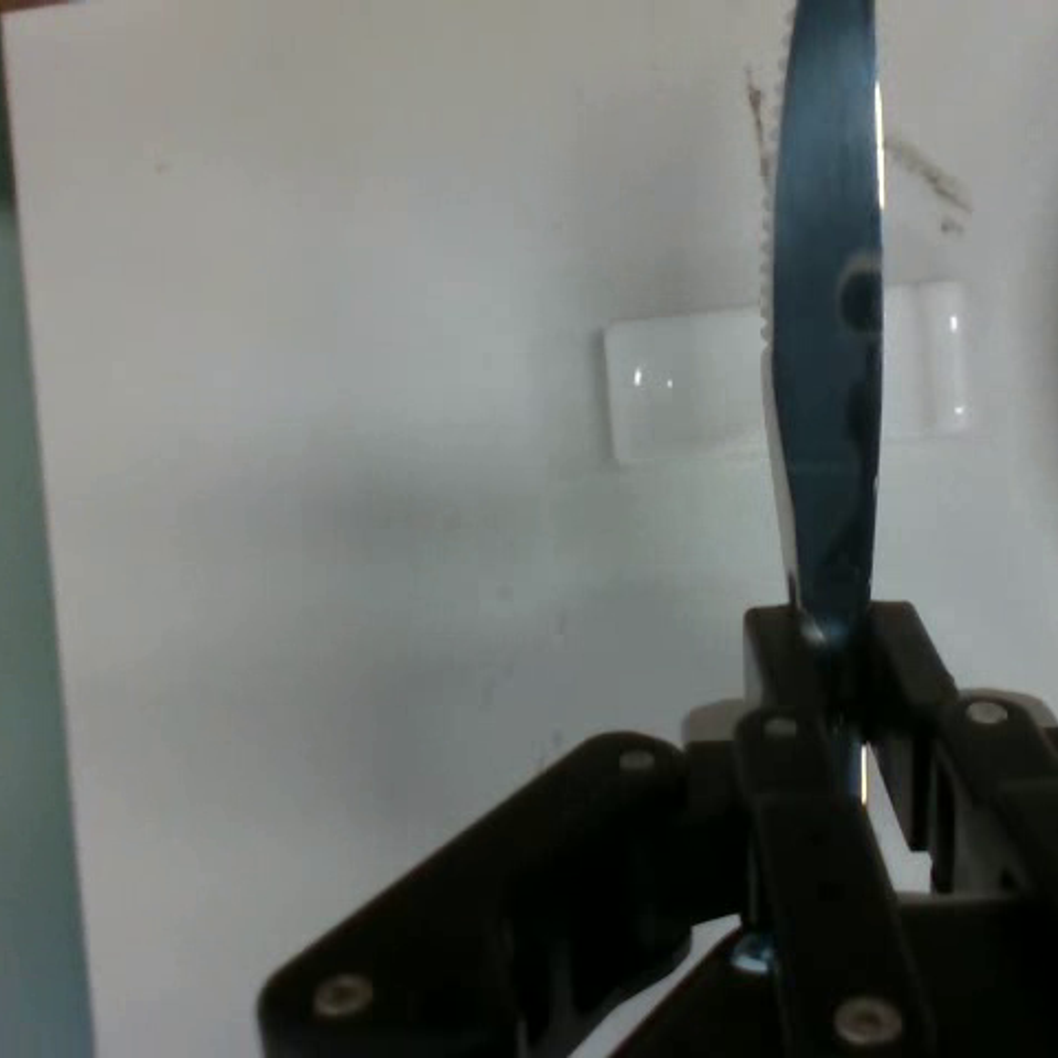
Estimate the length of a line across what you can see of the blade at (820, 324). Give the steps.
Physical span ≈ 1.4 cm
Opposite edges: (770, 324), (880, 324)
Apparent span = 880 - 770 = 110 px
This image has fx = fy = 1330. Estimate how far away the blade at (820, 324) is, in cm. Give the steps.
Distance from the camera = focal length · physical span / apparent span = 1330 · 1.4 / 110 = 16.9 cm
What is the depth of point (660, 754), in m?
0.15
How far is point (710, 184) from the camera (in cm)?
28.8
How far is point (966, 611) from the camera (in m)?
0.28
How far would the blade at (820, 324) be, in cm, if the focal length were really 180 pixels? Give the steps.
Distance from the camera = focal length · physical span / apparent span = 180 · 1.4 / 110 = 2.3 cm
